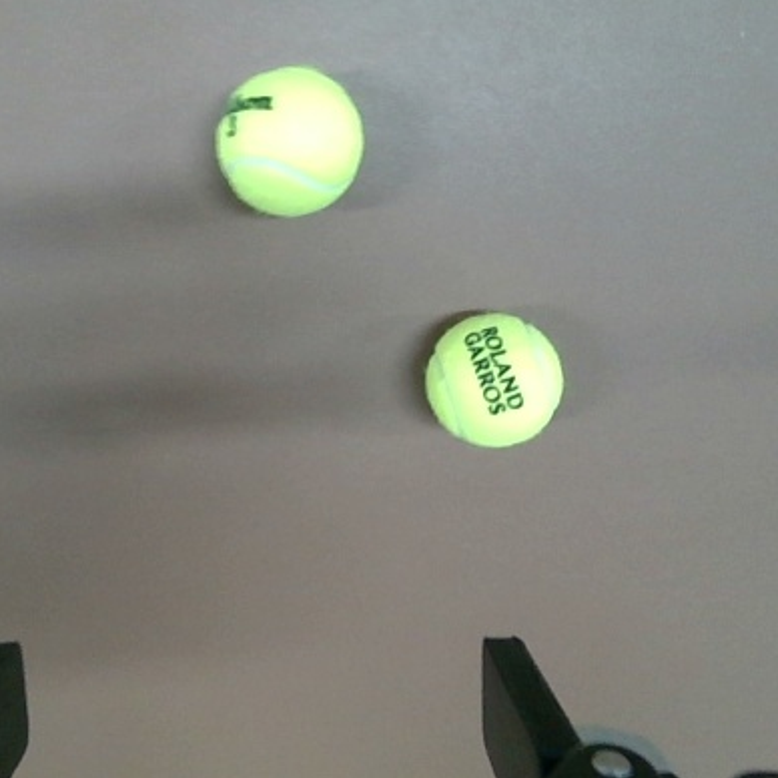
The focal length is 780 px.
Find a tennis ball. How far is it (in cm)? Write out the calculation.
Location: (289, 133)
Endpoints: (289, 67), (289, 215)
Span in the image = 215 - 67 = 148 px
Physical span ≈ 6.5 cm
Distance = focal length * physical span / span in the image = 780 * 6.5 / 148 = 34.3 cm
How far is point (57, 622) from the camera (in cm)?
47.5
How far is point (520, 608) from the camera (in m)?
0.474
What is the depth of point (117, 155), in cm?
39.5
